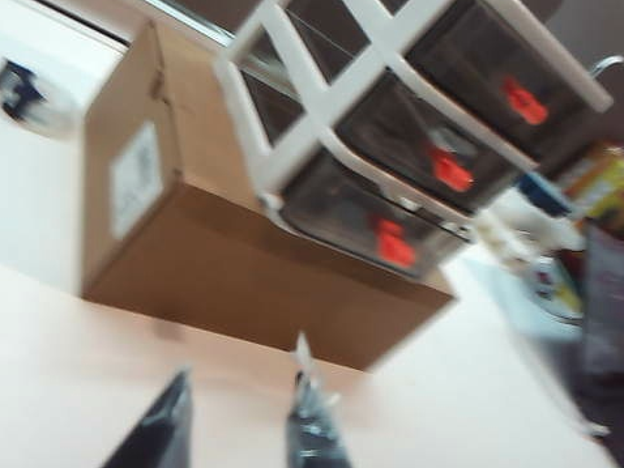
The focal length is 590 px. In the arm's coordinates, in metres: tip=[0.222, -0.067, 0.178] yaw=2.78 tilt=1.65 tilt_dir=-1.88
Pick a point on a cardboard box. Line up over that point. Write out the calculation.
Cardboard box: at (180, 246)
Going straight down, the gripper lands: below the picture
Gap right in the picture: about 0.012 m
Gap up in the picture: about 0.186 m
Picture right, in the arm's axes = (cos(yaw), sin(yaw)) = (cos(2.78), sin(2.78)) = (-0.935, 0.354)
Picture up, in the arm's axes = (-sin(yaw), cos(yaw)) = (-0.354, -0.935)
Move = gap right * picture right + gap up * picture up = 0.012 * (-0.935, 0.354) + 0.186 * (-0.354, -0.935) = (-0.077, -0.170) m
Target = tip + move = (0.222, -0.067) + (-0.077, -0.170) = (0.145, -0.237) m
Distance to move = sqrt((-0.077)^2 + (-0.170)^2) = 0.187 m
Lined up to begin with (within 0.02 m)? 0.187 >= 0.02, so no
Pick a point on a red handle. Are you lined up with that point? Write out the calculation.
Red handle: at (522, 102)
Going straight down, the gripper lands: below the picture
Gap right in the picture: about 0.116 m
Gap up in the picture: about 0.229 m
Picture right, in the arm's axes = (cos(yaw), sin(yaw)) = (cos(2.78), sin(2.78)) = (-0.935, 0.354)
Picture up, in the arm's axes = (-sin(yaw), cos(yaw)) = (-0.354, -0.935)
Move = gap right * picture right + gap up * picture up = 0.116 * (-0.935, 0.354) + 0.229 * (-0.354, -0.935) = (-0.190, -0.173) m
Target = tip + move = (0.222, -0.067) + (-0.190, -0.173) = (0.032, -0.240) m
Distance to move = sqrt((-0.190)^2 + (-0.173)^2) = 0.257 m
Lined up (within 0.02 m)? 0.257 >= 0.02, so no
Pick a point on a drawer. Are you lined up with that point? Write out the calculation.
Drawer: at (334, 207)
Going straight down, the gripper lands: below the picture
Gap right in the picture: about 0.066 m
Gap up in the picture: about 0.204 m
Picture right, in the arm's axes = (cos(yaw), sin(yaw)) = (cos(2.78), sin(2.78)) = (-0.935, 0.354)
Picture up, in the arm's axes = (-sin(yaw), cos(yaw)) = (-0.354, -0.935)
Move = gap right * picture right + gap up * picture up = 0.066 * (-0.935, 0.354) + 0.204 * (-0.354, -0.935) = (-0.134, -0.167) m
Target = tip + move = (0.222, -0.067) + (-0.134, -0.167) = (0.088, -0.234) m
Distance to move = sqrt((-0.134)^2 + (-0.167)^2) = 0.214 m
Lined up (within 0.02 m)? 0.214 >= 0.02, so no
